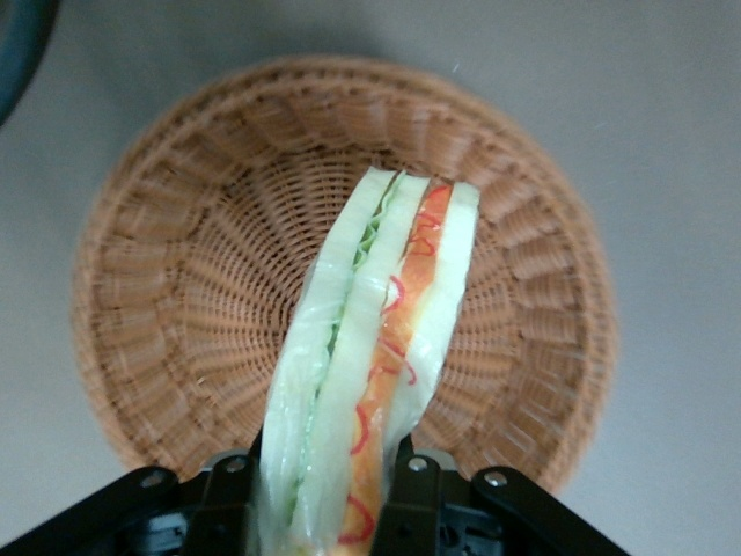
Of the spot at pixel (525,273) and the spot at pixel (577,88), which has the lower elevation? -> spot at pixel (577,88)
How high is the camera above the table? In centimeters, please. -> 28.1
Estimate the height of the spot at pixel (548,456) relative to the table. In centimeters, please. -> 5.5
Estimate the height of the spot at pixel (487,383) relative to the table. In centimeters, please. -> 1.7
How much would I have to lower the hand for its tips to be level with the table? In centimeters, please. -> 13.3
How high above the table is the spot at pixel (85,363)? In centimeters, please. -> 5.5
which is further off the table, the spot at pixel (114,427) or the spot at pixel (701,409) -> spot at pixel (114,427)
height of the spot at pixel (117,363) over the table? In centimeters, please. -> 4.5
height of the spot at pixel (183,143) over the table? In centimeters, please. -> 5.0
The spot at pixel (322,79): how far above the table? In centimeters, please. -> 5.6
